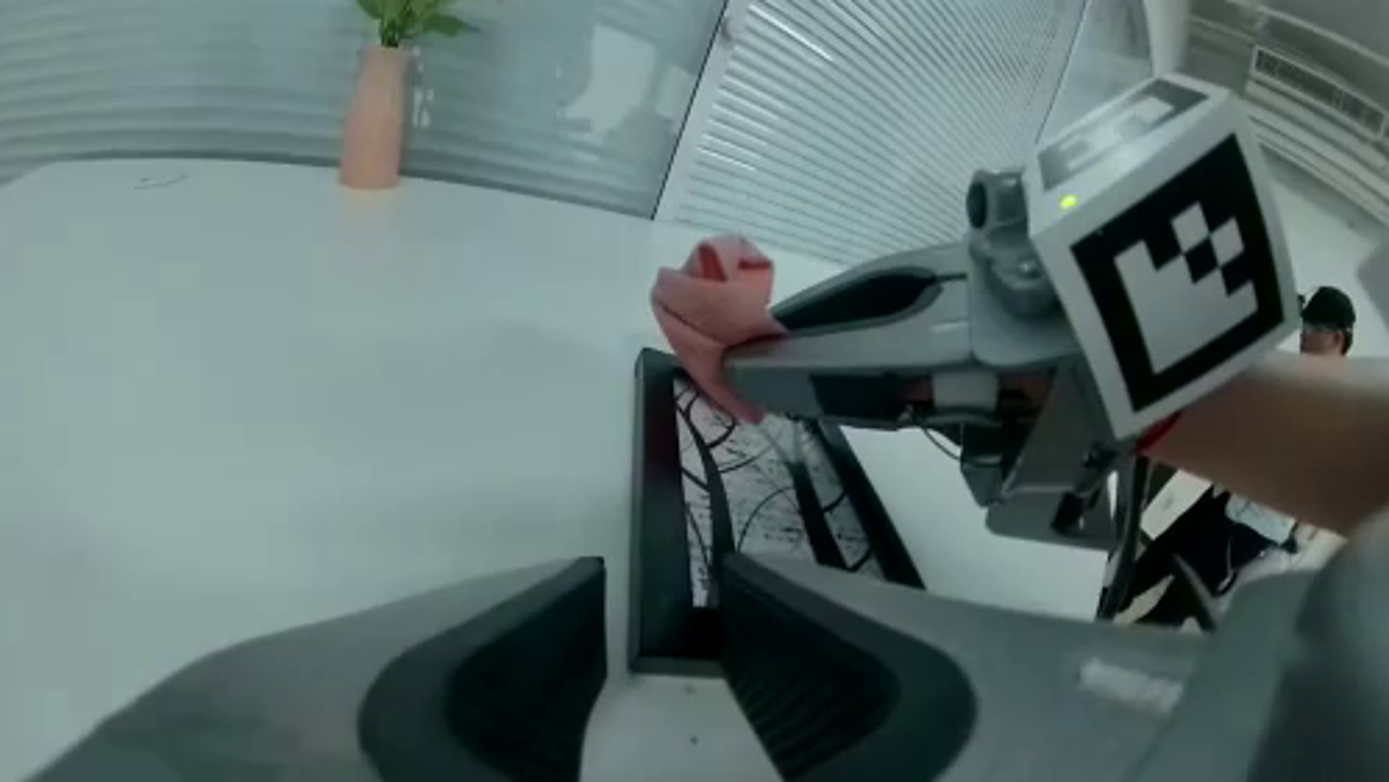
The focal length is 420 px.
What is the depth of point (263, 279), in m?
0.173
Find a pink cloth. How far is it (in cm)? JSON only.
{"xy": [711, 307], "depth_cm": 17.0}
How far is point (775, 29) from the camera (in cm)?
48.2
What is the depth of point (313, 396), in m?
0.130
